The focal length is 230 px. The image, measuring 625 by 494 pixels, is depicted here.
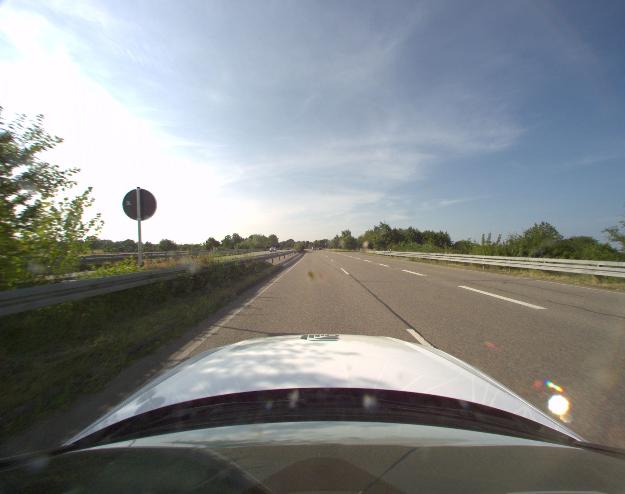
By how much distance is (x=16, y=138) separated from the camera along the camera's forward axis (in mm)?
2694

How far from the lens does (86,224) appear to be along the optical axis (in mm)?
3728

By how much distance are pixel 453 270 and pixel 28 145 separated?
16453mm

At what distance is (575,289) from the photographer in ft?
25.8

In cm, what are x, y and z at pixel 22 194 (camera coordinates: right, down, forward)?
(-350, -60, 278)

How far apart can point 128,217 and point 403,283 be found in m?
9.08

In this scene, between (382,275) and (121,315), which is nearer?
(121,315)

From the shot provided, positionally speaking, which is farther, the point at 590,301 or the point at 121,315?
the point at 590,301

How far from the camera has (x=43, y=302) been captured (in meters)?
3.27

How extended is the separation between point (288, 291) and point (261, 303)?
66.4 inches

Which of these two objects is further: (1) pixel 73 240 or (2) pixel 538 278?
(2) pixel 538 278

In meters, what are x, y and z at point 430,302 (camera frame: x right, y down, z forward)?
(3.09, 1.51, 6.34)

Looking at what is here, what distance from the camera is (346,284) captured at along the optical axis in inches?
373

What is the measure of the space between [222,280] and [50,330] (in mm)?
5155

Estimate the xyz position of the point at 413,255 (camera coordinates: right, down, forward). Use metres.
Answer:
(10.24, 1.06, 24.71)

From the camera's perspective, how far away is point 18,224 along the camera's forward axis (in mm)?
2854

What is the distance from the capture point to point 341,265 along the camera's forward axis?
763 inches

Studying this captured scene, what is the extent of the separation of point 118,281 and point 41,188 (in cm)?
222

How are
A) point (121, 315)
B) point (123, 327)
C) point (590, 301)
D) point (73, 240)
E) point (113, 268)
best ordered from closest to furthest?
point (73, 240) < point (123, 327) < point (121, 315) < point (113, 268) < point (590, 301)

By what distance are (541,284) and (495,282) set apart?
138cm

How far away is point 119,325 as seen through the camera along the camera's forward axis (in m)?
4.03

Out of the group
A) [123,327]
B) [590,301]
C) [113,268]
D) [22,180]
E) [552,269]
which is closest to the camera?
[22,180]

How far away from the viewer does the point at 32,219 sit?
290cm
